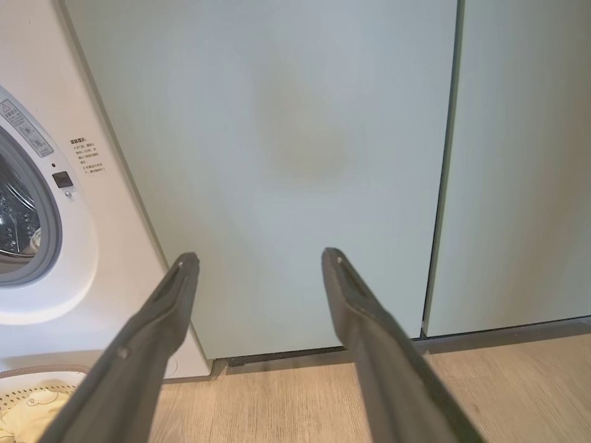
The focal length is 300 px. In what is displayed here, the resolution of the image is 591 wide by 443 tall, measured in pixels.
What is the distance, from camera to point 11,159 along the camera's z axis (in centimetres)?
37.0

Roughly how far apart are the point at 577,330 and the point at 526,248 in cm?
33.5

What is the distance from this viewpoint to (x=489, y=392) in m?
0.576

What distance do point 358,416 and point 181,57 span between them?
634 millimetres

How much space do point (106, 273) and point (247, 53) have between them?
1.299 ft

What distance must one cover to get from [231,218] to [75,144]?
0.225 metres

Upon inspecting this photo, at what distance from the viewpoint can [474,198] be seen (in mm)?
453

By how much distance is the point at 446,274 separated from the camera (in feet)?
1.708

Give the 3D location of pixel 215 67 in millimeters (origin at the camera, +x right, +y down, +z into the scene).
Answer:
(-91, -176, 334)

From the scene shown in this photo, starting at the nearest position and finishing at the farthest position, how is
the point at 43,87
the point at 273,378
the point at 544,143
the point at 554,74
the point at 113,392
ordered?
the point at 113,392 → the point at 43,87 → the point at 554,74 → the point at 544,143 → the point at 273,378

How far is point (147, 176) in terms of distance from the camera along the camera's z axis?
38.8 centimetres

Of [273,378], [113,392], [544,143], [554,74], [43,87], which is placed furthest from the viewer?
[273,378]

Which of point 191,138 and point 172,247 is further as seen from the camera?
point 172,247

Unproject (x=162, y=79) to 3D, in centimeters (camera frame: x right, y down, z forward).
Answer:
(-15.3, -16.6, 33.3)

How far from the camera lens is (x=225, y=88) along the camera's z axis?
34.6 cm

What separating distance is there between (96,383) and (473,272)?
574mm

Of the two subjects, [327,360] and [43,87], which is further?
[327,360]

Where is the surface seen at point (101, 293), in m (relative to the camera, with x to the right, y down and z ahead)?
(-0.332, 0.125, 0.480)

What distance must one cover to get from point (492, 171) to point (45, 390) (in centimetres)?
83.8

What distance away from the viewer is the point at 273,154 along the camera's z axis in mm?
392

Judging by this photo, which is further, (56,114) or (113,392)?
(56,114)

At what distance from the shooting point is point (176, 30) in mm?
311

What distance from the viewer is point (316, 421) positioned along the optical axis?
1.804ft
